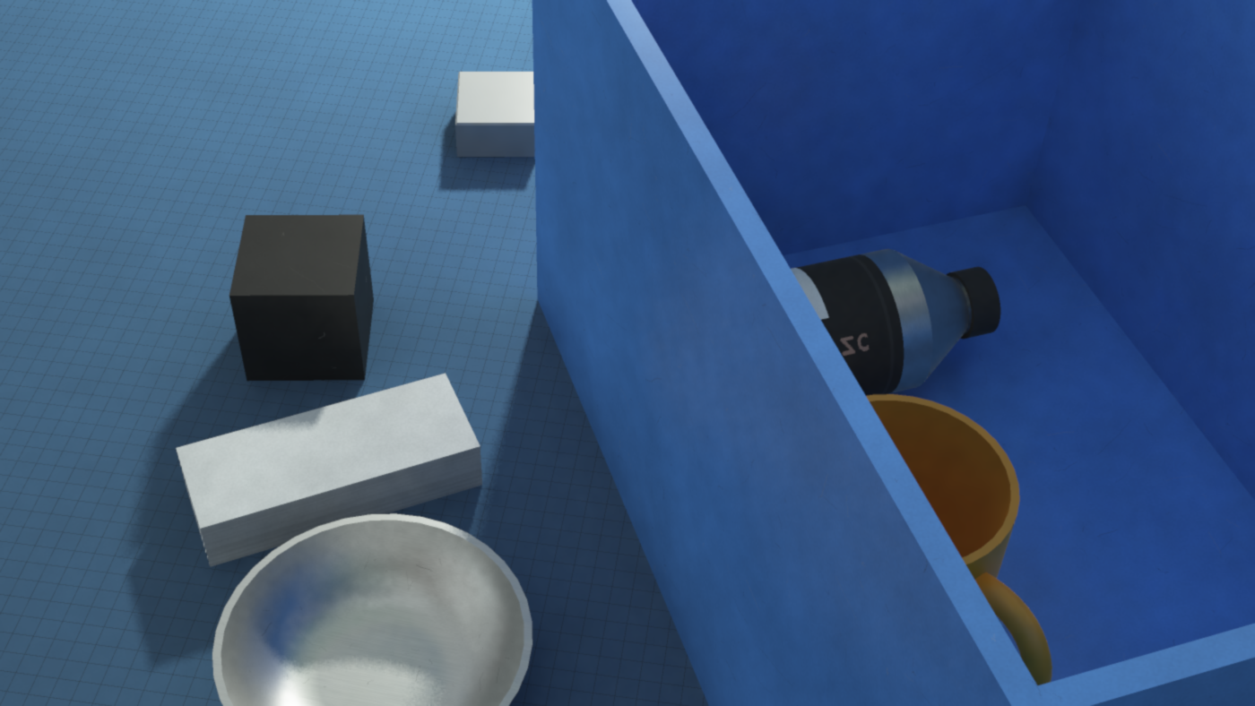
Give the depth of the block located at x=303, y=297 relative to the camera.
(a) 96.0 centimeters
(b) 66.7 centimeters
b
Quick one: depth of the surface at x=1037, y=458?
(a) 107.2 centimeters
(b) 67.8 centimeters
b
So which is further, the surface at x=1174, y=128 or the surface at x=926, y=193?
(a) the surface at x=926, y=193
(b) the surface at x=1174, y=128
a
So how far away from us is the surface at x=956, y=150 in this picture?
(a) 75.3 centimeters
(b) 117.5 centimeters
a
